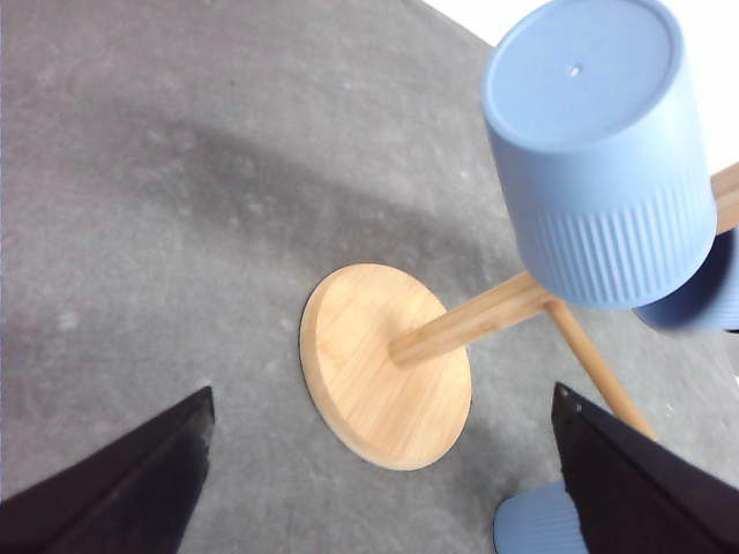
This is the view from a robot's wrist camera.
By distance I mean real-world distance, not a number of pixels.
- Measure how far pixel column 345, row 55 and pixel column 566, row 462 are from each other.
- 0.509 metres.
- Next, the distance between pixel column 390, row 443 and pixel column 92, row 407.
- 0.179 metres.
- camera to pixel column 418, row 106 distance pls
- 0.589 metres.
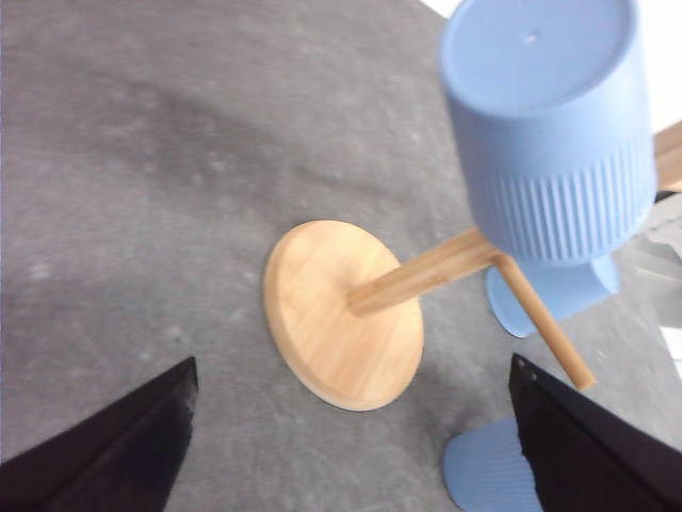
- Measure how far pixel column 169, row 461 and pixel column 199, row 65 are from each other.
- 0.363 metres.
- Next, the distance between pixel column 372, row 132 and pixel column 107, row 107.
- 0.270 metres.
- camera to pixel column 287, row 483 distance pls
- 0.301 metres.
